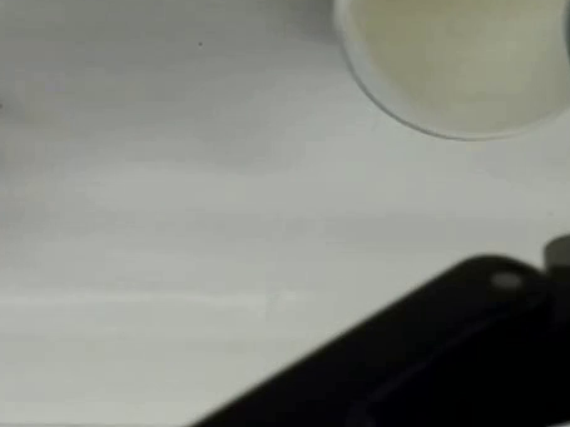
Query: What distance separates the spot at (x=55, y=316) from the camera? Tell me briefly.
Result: The spot at (x=55, y=316) sits about 25.0 in away.
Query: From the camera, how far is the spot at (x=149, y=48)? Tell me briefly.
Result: Looks like 20.5 in.
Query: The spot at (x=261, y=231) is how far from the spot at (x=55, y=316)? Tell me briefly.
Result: Roughly 5.7 in.
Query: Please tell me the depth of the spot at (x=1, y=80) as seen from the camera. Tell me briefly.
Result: That's 21.2 in.
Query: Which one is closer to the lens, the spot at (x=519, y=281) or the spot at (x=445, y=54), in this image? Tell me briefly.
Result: The nearer one is the spot at (x=519, y=281).
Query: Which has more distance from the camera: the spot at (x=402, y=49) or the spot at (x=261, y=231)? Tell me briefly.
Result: That's the spot at (x=261, y=231).
